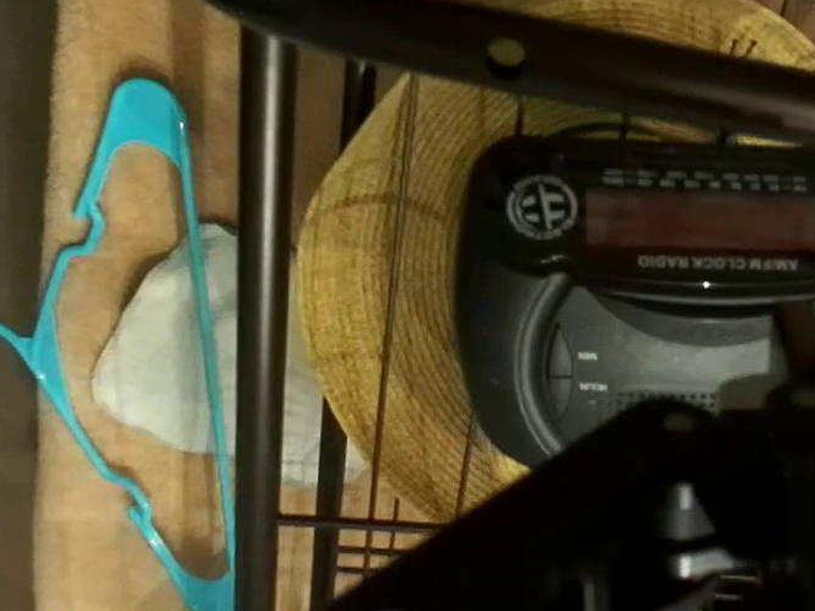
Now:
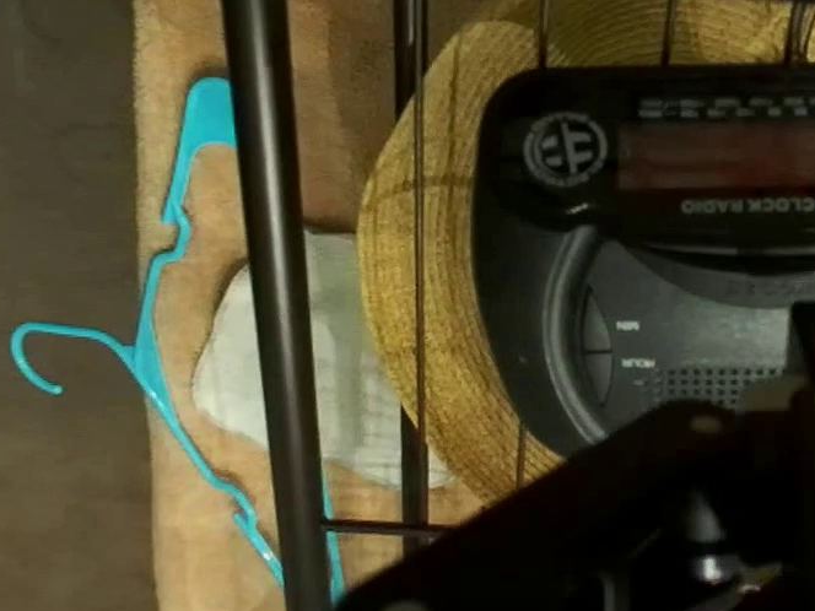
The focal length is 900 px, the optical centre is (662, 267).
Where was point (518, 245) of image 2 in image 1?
[499, 286]
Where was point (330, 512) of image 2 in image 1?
[230, 508]
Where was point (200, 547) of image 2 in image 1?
[87, 541]
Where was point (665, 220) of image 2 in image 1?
[624, 271]
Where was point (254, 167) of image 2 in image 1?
[255, 202]
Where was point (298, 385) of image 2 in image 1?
[271, 394]
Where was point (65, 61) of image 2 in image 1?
out of view
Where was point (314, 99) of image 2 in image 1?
hidden
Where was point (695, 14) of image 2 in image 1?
hidden
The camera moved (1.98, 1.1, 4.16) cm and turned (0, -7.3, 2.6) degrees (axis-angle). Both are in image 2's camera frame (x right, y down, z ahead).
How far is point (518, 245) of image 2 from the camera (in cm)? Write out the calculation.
Same point in image 1: (499, 286)
Lens distortion: small
Without the rotation = (499, 286) rotated by (0, 7.3, -2.6) degrees = (616, 290)
Parallax in x = 616 - 518 = 98 px
Pixels from centre = 616 - 662 = -46 px
Depth = (focal length * move right - pixels from centre * move ahead) / parallax = (900 * 1.98 - (-46) * 4.16) / 98 = (1782 - (-191.36)) / 98 = 1973.36 / 98 = 20.1 cm
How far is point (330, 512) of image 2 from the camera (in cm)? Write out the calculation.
Same point in image 1: (230, 508)
Lens distortion: small
Without the rotation = (230, 508) rotated by (0, 7.3, -2.6) degrees = (374, 512)
Parallax in x = 374 - 330 = 44 px
Pixels from centre = 374 - 662 = -288 px
Depth = (focal length * move right - pixels from centre * move ahead) / parallax = (900 * 1.98 - (-288) * 4.16) / 44 = (1782 - (-1198.08)) / 44 = 2980.08 / 44 = 67.7 cm
